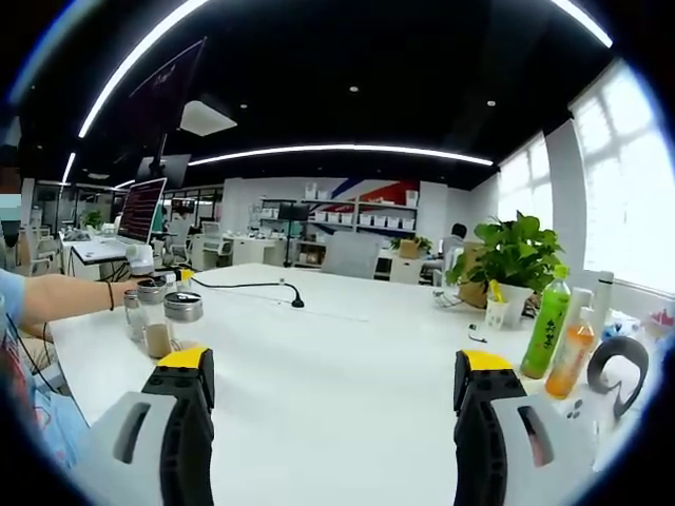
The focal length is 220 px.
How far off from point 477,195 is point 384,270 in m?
2.974

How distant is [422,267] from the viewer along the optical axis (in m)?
2.935

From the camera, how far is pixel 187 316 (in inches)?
8.79

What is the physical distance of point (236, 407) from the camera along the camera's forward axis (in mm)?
201

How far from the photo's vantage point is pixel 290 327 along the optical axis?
47.6 centimetres

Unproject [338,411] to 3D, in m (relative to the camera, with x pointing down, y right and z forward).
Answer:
(0.199, 0.003, 0.226)

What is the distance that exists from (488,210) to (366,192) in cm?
289.7

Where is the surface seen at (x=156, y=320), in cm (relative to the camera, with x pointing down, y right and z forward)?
(10.0, -26.0, 23.4)

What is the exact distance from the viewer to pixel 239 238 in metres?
3.514

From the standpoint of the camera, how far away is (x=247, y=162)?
492.1 cm

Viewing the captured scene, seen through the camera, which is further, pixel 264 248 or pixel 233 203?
pixel 233 203

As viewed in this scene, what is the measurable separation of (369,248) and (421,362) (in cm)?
126.8

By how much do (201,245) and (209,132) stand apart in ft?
6.708

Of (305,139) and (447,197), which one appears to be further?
(447,197)

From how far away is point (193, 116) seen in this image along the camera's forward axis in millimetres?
2235

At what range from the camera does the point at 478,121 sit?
2.248 meters

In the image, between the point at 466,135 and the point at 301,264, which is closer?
the point at 466,135

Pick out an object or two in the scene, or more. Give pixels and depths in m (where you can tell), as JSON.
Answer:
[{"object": "green bottle", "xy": [546, 329]}, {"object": "orange bottle", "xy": [573, 361]}, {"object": "potted plant", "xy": [514, 255], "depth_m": 0.493}]
